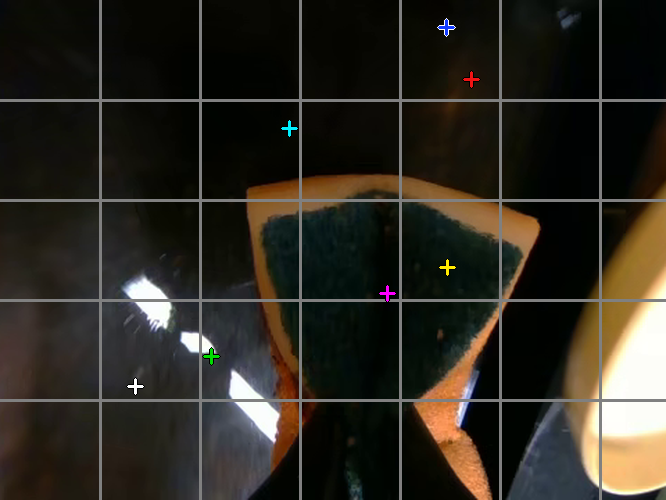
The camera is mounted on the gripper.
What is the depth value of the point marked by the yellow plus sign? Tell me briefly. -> About 8.1 cm.
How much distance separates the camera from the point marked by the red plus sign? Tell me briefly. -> 12.8 cm from the camera.
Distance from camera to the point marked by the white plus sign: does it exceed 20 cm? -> No.
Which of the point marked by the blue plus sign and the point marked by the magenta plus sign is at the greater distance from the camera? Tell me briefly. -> The point marked by the blue plus sign, I'd say.
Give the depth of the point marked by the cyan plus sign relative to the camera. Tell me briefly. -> The camera is 12.3 cm from the point marked by the cyan plus sign.
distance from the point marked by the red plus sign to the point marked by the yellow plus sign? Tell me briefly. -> They're about 7.3 cm apart.
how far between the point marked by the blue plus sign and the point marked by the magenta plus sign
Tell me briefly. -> Best guess: 8.4 cm.
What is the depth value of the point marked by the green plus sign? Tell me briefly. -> Around 14.2 cm.
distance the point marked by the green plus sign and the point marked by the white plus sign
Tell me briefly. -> I get 2.4 cm.
